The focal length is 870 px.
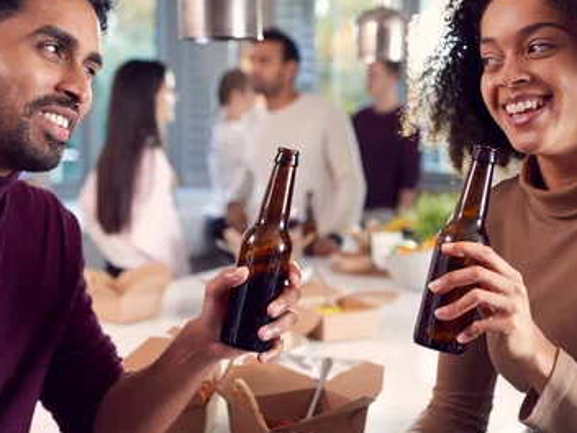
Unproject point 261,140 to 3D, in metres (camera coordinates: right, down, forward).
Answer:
(-0.12, -0.34, 3.90)

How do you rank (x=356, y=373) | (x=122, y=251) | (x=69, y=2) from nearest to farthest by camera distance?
1. (x=69, y=2)
2. (x=356, y=373)
3. (x=122, y=251)

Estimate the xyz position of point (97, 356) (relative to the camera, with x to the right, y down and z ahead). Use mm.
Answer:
(-307, 225, 1409)

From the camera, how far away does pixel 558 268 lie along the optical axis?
4.13 ft

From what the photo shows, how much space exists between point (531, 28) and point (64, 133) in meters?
0.69

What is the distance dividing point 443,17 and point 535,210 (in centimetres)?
44

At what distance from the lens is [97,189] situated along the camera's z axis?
3.38m

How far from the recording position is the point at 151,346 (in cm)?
166

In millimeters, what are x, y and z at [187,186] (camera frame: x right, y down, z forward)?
(-782, -236, 6753)

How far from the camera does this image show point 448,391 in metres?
1.43

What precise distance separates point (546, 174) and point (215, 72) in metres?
5.26

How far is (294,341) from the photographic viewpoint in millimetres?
2050

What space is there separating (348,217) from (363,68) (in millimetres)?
2676

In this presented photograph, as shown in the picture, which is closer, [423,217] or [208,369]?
[208,369]

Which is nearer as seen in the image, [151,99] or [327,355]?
[327,355]

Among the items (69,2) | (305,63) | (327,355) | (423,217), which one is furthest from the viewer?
(305,63)

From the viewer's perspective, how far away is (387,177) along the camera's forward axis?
462 centimetres

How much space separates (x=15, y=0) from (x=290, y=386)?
2.50 feet

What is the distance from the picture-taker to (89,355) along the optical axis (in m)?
1.41

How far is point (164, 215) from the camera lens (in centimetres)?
342

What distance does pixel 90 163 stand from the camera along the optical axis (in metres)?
5.70

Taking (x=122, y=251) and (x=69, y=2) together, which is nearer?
(x=69, y=2)

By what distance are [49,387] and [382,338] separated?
990mm
